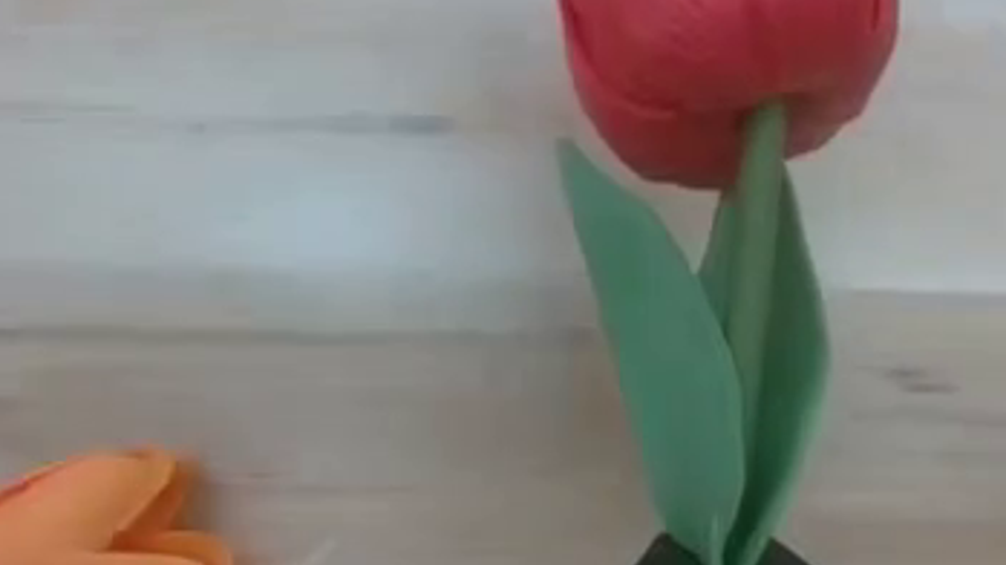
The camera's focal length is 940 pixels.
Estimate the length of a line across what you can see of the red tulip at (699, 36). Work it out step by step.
True span ≈ 3.3 cm
Edge pixels: (566, 36), (895, 36)
Span in the image = 895 - 566 = 329 px
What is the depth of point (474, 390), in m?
0.128
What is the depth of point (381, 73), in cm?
13.1
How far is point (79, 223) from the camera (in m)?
0.123
